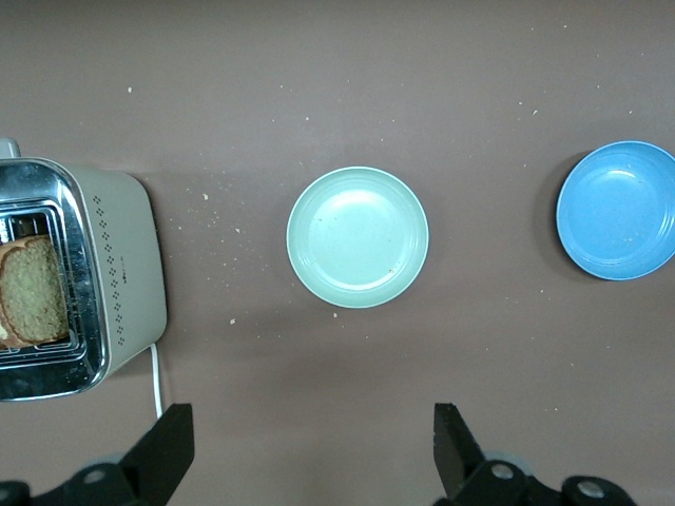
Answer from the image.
The estimated depth of the slice from the camera is 41 cm.
Distance from the claw tips to the toaster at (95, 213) is estimated at 38 cm.
To be in line with the slice, the fingertips should slide 30 cm left.
